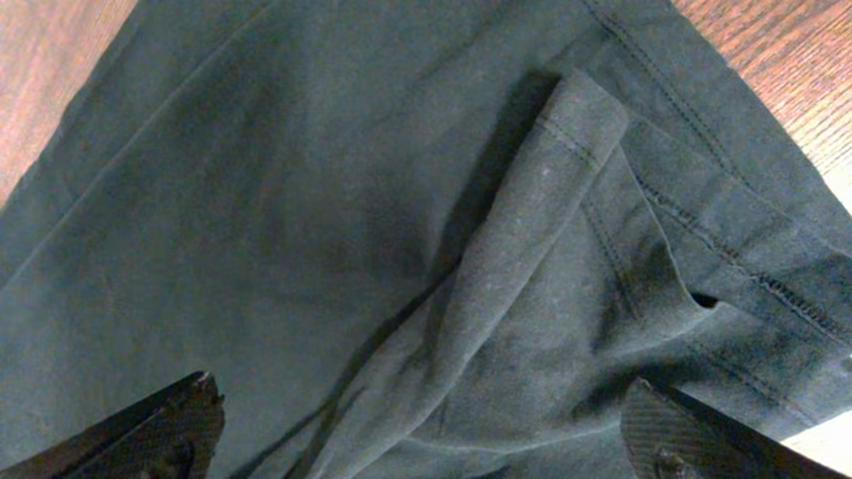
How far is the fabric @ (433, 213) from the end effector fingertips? ~12.7 cm.
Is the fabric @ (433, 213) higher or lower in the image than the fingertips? Higher.
